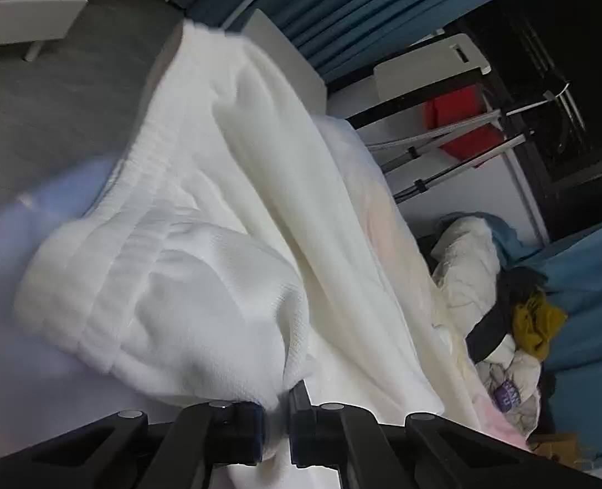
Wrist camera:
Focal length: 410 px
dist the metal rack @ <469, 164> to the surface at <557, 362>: 3.7 feet
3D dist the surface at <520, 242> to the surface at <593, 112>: 2.4 feet
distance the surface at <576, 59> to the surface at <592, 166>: 1.6 feet
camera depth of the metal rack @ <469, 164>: 4.4 feet
